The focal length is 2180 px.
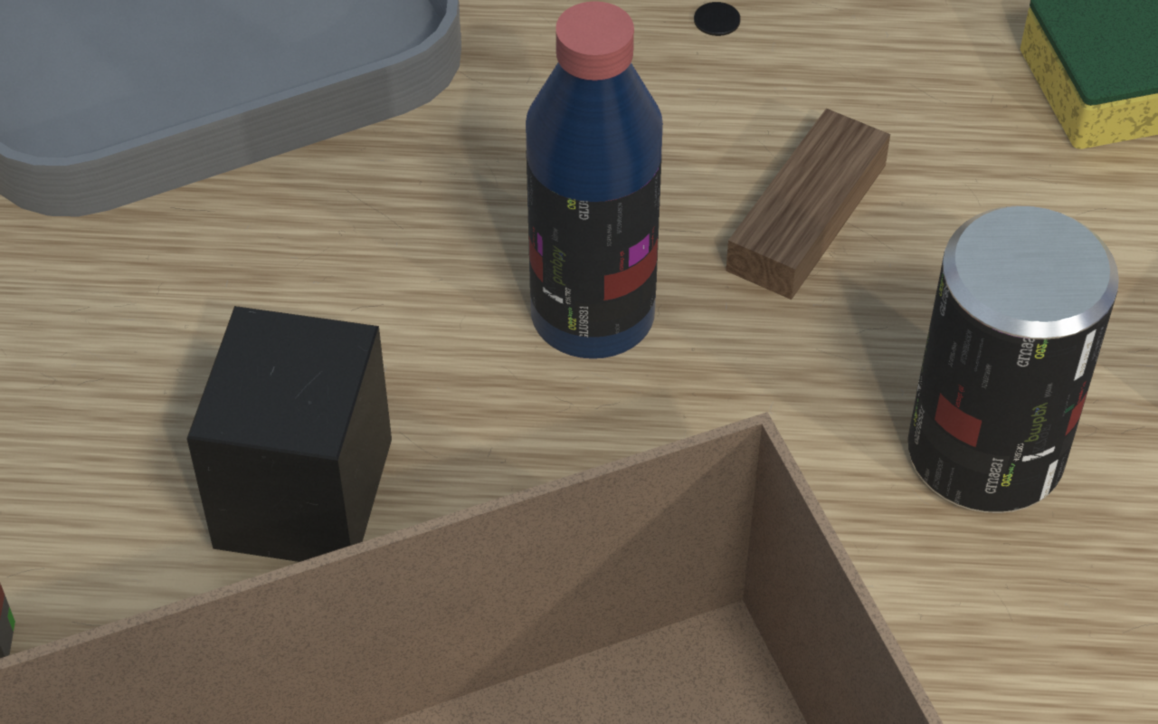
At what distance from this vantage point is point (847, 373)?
944 millimetres

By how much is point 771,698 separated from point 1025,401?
0.150 metres

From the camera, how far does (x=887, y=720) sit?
2.434 ft

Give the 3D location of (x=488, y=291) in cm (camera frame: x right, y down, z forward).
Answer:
(-4.0, -3.1, 97.3)

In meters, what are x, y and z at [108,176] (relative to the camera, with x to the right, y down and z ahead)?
(-0.213, -0.084, 0.988)

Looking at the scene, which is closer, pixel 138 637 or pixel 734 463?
pixel 138 637

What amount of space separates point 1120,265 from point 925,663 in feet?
0.765

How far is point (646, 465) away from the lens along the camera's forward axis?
0.769 meters

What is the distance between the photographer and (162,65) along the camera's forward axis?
1.059 m

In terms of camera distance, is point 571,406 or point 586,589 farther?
point 571,406

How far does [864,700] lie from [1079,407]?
0.173 meters

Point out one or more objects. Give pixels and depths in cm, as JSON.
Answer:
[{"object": "block", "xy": [807, 204], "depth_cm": 97.8}, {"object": "can", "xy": [1010, 357], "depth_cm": 81.6}]

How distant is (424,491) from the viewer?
2.970ft

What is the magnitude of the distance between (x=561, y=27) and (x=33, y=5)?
1.208ft

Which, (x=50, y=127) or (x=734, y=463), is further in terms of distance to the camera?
(x=50, y=127)

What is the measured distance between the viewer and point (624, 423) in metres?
0.928

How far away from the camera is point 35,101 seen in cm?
104.4

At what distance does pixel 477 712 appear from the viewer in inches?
32.96
